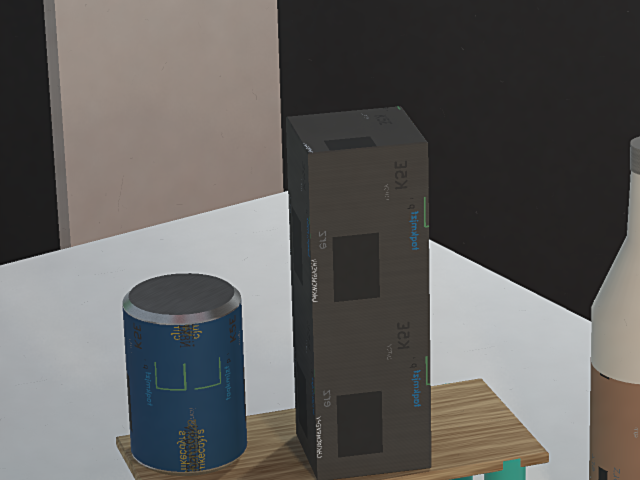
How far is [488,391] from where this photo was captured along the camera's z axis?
5.659 feet

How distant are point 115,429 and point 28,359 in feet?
0.506

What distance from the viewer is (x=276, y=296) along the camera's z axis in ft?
7.200

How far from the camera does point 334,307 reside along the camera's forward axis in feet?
5.146

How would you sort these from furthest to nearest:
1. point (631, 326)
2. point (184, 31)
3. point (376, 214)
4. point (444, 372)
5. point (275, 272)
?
point (184, 31) > point (275, 272) > point (444, 372) > point (631, 326) > point (376, 214)

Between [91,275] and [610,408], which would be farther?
[91,275]

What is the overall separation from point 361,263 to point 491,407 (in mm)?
191

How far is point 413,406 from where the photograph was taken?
1604 millimetres

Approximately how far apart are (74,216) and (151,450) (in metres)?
2.246

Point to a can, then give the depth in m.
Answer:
[185,373], 1.591 m

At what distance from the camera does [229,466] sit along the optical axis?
1633mm

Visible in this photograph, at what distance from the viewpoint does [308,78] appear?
13.387 feet

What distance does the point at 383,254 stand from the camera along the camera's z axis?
1562 millimetres

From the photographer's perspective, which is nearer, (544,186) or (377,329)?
(377,329)

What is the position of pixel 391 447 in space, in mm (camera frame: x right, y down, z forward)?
(44, 129, 1611)

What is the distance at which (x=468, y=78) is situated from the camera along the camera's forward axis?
3966 mm

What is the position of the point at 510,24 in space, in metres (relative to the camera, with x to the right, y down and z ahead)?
(0.287, -0.325, 3.905)

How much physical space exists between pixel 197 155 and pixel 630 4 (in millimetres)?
689
